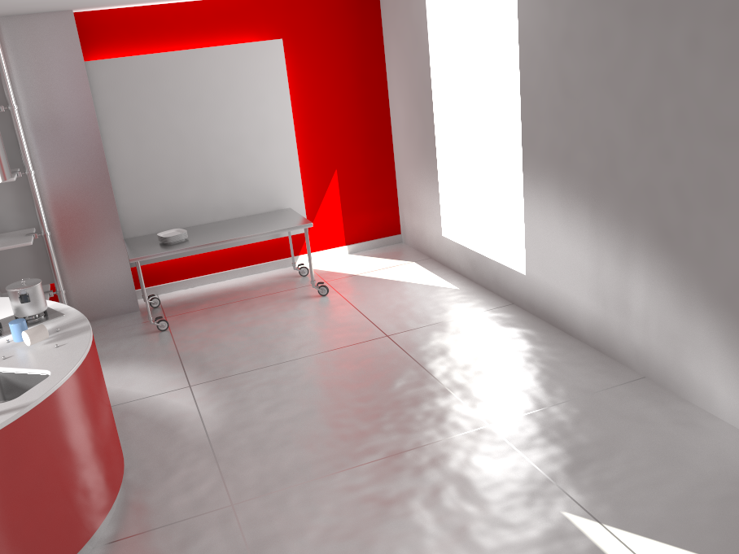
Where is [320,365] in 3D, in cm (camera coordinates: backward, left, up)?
(-511, 35, -63)

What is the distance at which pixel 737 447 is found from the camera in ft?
12.2

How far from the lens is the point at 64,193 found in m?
6.07

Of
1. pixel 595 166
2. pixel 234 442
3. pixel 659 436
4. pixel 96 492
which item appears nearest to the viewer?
pixel 96 492

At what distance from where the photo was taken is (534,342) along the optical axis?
5.11 m

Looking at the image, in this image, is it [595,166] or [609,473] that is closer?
[609,473]

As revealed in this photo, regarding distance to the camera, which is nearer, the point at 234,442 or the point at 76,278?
the point at 234,442

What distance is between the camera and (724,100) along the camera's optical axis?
11.5 feet

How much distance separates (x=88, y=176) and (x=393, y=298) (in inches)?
110

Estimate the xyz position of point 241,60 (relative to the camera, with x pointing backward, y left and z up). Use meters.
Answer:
(-6.38, 1.14, 1.92)

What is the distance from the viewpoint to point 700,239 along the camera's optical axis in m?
3.84

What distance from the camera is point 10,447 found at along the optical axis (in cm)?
292

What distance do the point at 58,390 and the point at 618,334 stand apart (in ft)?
10.9

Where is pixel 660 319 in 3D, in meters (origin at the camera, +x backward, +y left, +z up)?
(-4.26, -1.70, -0.25)

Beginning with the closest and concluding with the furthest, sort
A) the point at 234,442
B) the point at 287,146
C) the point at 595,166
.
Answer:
the point at 234,442 → the point at 595,166 → the point at 287,146

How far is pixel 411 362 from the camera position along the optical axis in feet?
16.5

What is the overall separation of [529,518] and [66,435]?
215cm

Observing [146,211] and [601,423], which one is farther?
[146,211]

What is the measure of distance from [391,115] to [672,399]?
4.21 m

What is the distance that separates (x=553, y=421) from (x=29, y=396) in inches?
108

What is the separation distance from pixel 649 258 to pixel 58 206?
468 centimetres

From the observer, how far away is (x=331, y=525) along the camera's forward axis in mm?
3444

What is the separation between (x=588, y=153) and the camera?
4.55m
